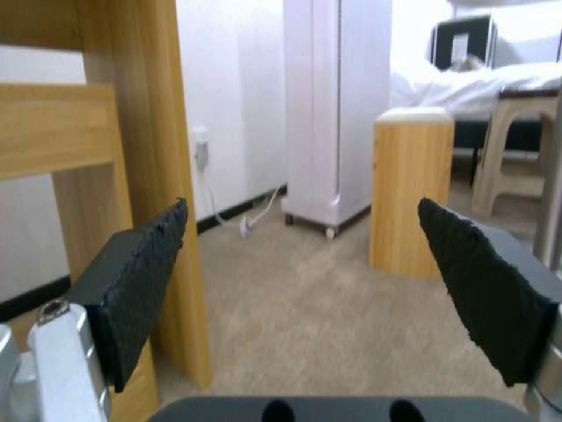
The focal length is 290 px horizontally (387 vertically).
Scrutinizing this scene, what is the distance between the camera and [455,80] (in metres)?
1.830

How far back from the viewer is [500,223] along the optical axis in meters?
1.254

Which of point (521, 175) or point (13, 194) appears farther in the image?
point (521, 175)

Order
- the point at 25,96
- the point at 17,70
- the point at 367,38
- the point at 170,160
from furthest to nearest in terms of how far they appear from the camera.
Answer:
the point at 367,38
the point at 17,70
the point at 170,160
the point at 25,96

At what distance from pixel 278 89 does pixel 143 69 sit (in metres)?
1.237

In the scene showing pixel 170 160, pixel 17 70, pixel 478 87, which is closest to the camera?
pixel 170 160

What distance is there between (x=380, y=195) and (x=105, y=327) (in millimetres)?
941

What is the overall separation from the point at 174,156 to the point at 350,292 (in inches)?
24.05

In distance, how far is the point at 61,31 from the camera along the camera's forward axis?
640 millimetres

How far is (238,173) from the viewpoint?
5.013 ft

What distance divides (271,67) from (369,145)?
26.22 inches

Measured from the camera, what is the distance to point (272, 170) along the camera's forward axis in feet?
5.662

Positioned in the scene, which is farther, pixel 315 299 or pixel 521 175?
pixel 521 175

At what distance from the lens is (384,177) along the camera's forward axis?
912 millimetres

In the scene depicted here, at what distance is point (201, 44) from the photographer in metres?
1.259

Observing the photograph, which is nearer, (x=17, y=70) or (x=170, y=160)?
(x=170, y=160)

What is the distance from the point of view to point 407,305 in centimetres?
80.6

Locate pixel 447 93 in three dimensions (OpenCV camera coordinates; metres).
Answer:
(1.080, -0.579, 1.842)

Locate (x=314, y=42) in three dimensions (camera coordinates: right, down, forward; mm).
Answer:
(121, -494, 1101)

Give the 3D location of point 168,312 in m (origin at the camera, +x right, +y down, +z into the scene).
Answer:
(-0.257, 0.171, 0.630)

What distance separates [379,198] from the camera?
939 millimetres

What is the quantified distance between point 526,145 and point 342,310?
1.301 m

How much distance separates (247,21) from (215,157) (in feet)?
1.803
